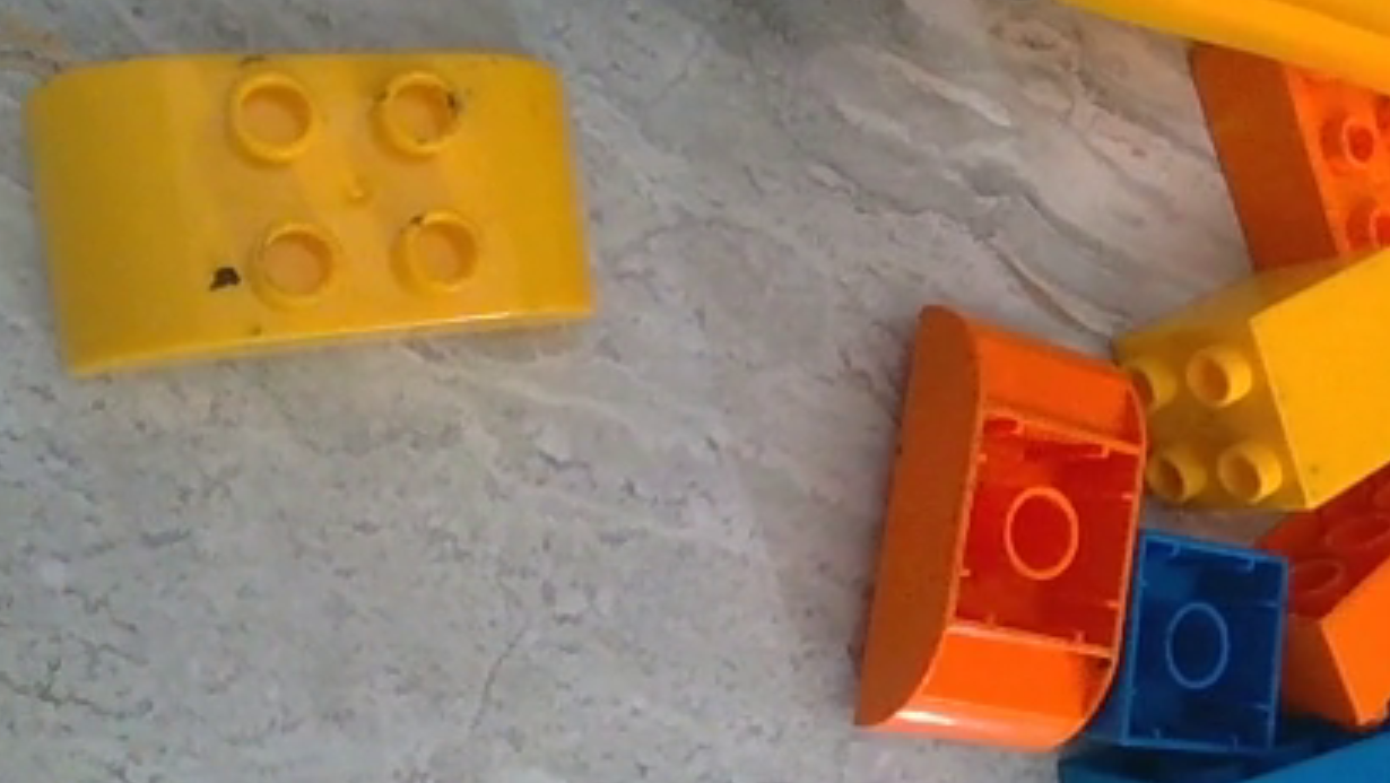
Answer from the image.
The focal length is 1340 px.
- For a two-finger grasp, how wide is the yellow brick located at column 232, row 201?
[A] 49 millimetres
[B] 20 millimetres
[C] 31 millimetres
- C
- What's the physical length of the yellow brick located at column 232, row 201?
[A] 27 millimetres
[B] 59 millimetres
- B
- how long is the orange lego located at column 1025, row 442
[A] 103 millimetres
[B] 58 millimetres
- B
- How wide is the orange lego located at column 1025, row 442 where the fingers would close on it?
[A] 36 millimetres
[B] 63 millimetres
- A
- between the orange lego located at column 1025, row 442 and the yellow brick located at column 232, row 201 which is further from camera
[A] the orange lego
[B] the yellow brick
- A
